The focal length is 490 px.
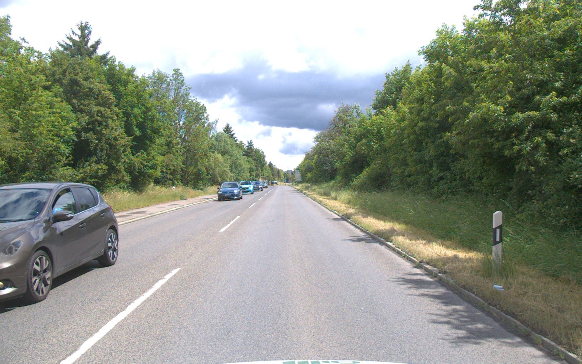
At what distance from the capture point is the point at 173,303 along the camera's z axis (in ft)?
19.9

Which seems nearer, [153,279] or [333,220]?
[153,279]

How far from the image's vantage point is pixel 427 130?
76.9ft

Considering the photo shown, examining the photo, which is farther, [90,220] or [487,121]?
[487,121]

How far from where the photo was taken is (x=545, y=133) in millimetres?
11163

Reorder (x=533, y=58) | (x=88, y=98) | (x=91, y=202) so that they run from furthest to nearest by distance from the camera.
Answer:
(x=88, y=98) > (x=533, y=58) > (x=91, y=202)

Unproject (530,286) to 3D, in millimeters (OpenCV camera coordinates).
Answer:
(3052, 1332, 6375)

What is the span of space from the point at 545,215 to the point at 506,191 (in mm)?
3315

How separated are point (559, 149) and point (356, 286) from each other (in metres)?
7.20

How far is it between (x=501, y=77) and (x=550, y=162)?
447 cm

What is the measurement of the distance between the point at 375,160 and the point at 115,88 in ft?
68.9

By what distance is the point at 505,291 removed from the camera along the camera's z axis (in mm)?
6035

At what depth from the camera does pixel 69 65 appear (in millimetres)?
29944

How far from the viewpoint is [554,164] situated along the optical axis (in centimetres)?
1086

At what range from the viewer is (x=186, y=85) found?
59875mm

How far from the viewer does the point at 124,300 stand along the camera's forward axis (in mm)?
6249

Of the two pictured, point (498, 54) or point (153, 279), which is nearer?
point (153, 279)

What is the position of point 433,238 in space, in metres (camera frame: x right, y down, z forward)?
(3.60, 1.48, 12.77)

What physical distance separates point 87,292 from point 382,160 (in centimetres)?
3089

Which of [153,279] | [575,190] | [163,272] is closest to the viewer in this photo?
[153,279]

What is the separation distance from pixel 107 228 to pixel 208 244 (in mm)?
3169

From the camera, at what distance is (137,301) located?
6.19 m

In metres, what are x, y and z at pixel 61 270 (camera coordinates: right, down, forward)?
(-3.29, 1.22, 6.88)
